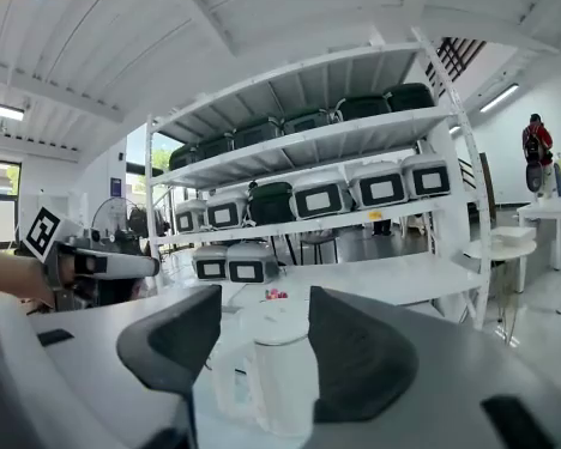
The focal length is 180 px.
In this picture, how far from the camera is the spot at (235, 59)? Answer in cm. ~143.7 cm.
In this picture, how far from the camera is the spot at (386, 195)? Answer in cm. ~91.8 cm.
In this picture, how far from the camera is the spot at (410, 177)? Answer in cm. ~91.2 cm.
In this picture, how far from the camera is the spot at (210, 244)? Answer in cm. ~139.6 cm.
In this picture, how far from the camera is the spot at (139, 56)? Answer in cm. ~110.9 cm.
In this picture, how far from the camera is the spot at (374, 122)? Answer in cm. ~72.5 cm.
